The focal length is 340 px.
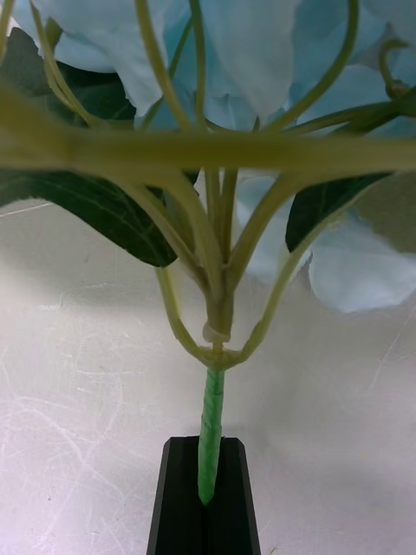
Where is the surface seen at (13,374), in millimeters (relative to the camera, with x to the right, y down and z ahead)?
(-69, 35, 121)

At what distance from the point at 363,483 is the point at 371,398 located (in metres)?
0.033

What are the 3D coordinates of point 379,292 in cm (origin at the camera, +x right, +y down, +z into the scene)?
(5.0, 0.4, 9.7)

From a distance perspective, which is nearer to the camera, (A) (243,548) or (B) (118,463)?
(A) (243,548)

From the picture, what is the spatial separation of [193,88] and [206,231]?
0.037 meters

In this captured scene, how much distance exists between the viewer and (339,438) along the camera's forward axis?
117mm

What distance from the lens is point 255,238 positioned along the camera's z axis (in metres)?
0.092

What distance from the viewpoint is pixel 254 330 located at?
112mm

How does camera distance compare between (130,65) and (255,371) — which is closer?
(130,65)

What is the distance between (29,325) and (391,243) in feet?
0.386

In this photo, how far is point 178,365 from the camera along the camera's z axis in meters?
0.116

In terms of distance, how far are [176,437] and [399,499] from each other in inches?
3.40

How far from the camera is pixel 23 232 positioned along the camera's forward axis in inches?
4.37

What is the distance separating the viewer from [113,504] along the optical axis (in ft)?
0.423

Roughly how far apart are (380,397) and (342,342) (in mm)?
24

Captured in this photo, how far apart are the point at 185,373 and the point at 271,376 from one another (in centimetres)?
2.9

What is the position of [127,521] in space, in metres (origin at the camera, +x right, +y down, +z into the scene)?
(-0.030, 0.094, 0.130)

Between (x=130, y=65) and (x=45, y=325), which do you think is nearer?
(x=130, y=65)

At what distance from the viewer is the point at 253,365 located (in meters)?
0.114

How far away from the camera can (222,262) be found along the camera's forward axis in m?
0.091

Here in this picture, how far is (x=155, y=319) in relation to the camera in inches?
4.47
